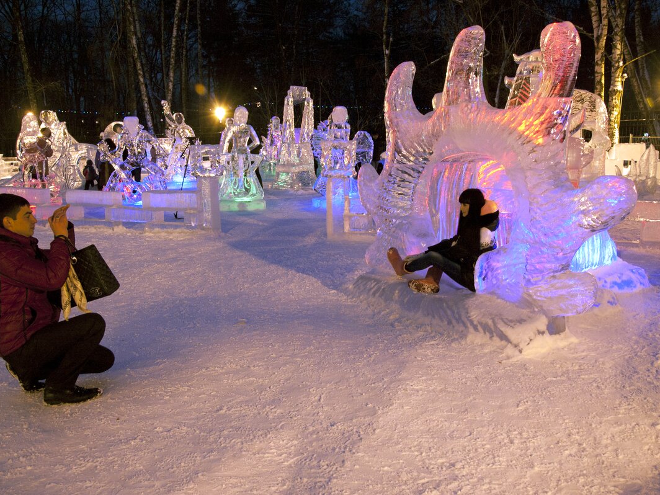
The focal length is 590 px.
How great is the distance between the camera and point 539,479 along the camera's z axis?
2.56 metres

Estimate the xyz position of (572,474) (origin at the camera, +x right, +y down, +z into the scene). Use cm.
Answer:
(107, 100, 259)

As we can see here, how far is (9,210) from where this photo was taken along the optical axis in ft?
10.2

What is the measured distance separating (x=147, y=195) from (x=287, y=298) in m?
4.71

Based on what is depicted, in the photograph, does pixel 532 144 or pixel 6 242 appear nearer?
pixel 6 242

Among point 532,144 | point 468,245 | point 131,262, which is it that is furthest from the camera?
point 131,262

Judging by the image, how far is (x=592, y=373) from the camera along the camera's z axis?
366 centimetres

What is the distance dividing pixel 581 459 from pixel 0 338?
3.03 m

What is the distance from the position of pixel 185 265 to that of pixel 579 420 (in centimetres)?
494

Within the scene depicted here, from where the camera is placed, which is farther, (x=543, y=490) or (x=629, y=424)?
(x=629, y=424)

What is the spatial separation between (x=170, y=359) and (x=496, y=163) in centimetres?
312

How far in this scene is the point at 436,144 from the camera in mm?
5250

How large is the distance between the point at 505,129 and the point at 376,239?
6.83 feet

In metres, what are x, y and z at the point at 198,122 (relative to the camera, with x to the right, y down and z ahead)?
(-7.11, -6.78, 31.78)

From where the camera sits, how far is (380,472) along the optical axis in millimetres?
2624

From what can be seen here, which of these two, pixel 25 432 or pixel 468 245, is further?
pixel 468 245

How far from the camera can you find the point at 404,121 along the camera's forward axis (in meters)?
5.57

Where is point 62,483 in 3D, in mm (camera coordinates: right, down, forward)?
(-1173, 1036, 2571)

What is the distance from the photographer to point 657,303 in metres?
5.09

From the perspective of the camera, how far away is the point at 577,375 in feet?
11.9

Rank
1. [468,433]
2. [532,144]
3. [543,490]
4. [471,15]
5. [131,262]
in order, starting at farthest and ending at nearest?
[471,15]
[131,262]
[532,144]
[468,433]
[543,490]

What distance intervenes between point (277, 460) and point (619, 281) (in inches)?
158

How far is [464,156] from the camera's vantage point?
16.5ft
